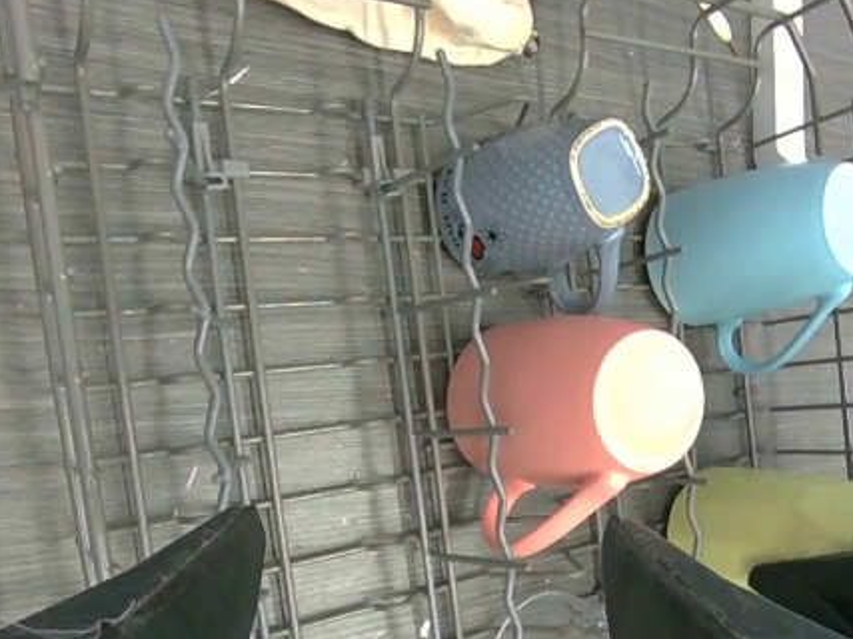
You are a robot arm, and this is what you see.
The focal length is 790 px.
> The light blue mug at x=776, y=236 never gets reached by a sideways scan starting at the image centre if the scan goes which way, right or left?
Left
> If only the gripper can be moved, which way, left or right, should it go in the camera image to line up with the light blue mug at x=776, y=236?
Right
